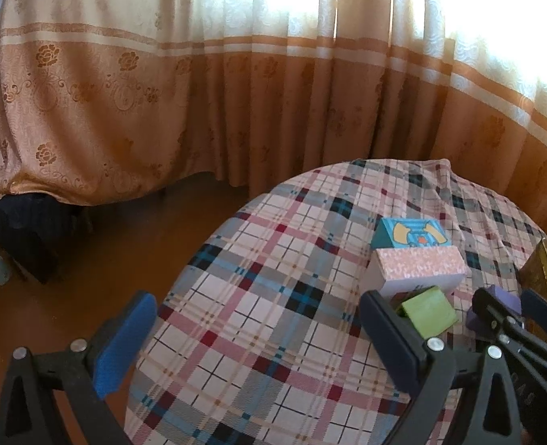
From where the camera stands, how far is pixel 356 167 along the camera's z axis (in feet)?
0.961

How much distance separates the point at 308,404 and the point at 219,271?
10.7cm

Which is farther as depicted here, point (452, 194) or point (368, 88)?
point (368, 88)

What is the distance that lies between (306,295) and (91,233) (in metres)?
1.254

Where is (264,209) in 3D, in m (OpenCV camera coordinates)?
(-0.008, -0.012, 0.223)

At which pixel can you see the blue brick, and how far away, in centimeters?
(410,234), 17.6 centimeters

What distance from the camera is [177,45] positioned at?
0.789 m

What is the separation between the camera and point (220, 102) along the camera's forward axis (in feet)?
3.159

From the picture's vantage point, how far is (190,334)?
131 mm

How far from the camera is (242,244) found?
0.623 feet

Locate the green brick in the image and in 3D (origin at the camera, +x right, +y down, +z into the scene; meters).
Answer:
[428, 309], at (0.098, 0.054, 0.125)

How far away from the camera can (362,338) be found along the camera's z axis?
0.468 feet

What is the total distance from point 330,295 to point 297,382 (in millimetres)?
66

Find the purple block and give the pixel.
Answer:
[508,299]

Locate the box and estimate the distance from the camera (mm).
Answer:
[416,267], 138 mm

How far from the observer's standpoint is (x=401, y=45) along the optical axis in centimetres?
40.8

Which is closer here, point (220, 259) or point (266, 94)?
point (220, 259)

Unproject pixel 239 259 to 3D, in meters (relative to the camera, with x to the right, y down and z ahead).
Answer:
(-0.025, 0.027, 0.179)

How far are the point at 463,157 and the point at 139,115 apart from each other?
106.1 centimetres

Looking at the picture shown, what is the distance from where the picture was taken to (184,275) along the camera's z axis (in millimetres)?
164

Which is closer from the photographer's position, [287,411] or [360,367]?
[287,411]
